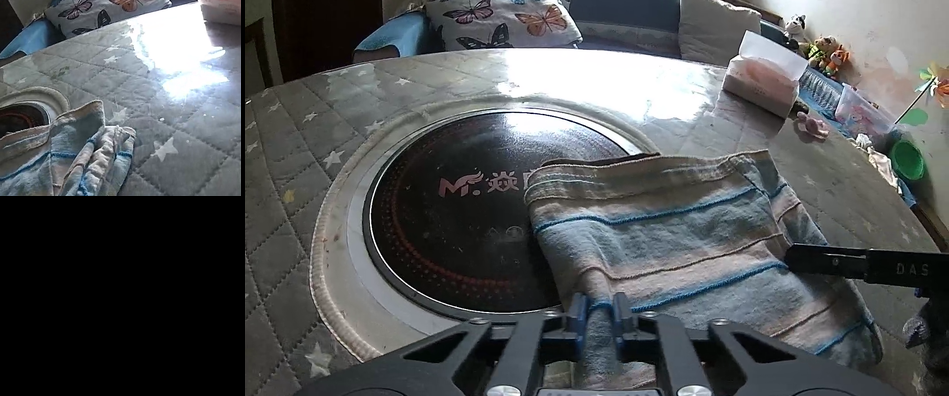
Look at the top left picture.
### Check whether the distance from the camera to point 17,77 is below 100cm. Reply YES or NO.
YES

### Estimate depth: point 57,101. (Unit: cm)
33.5cm.

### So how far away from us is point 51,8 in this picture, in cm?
Roughly 155.8cm from the viewpoint.

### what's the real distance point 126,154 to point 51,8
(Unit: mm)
Just about 1554mm.

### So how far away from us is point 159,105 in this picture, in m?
About 0.251m.

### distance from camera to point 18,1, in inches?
The depth is 73.8in.

